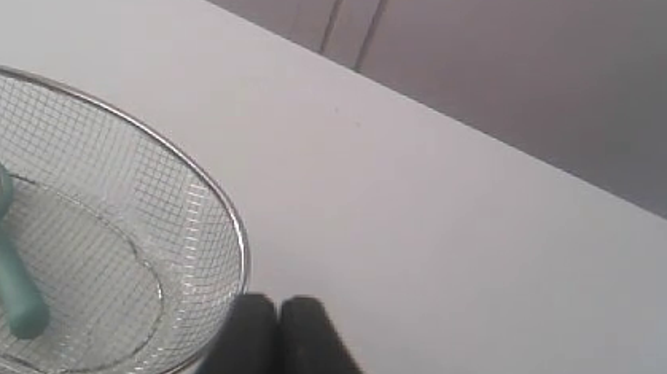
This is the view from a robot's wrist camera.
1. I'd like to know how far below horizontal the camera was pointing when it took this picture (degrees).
43°
